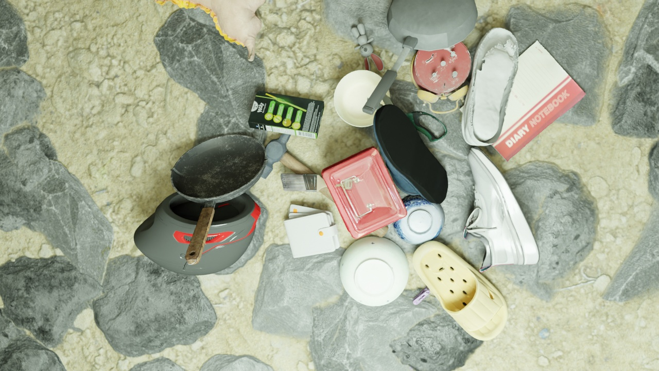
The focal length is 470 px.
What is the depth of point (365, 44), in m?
0.984
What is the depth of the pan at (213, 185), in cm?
93.1
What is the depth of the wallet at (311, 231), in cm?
102.5
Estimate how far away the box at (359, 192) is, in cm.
96.7
